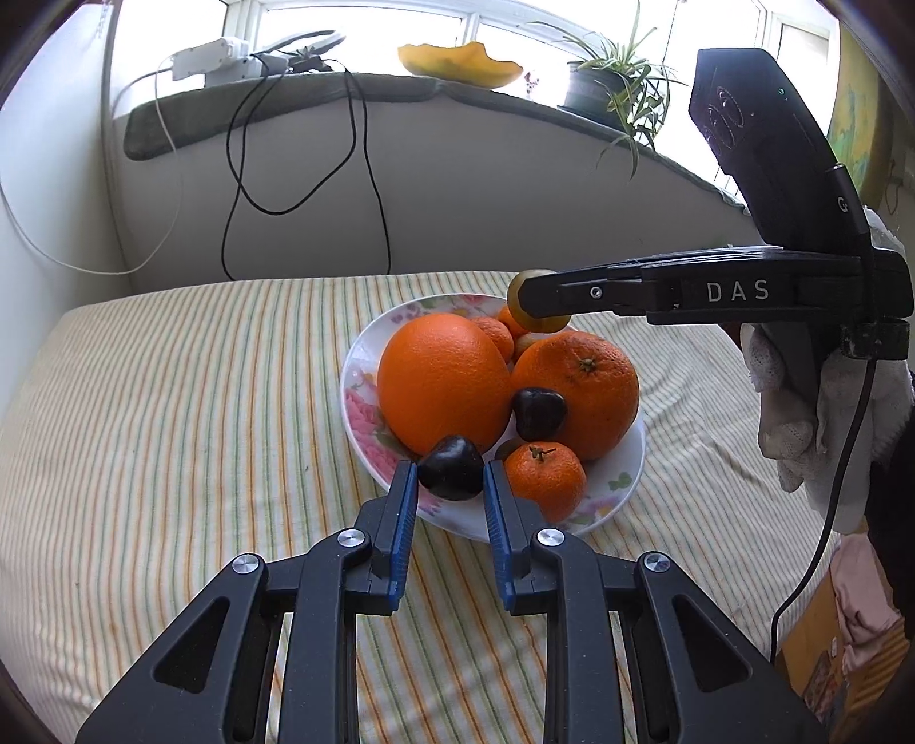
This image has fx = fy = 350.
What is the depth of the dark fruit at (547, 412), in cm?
15.6
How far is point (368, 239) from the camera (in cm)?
46.1
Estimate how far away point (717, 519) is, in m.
0.178
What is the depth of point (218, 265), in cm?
39.9
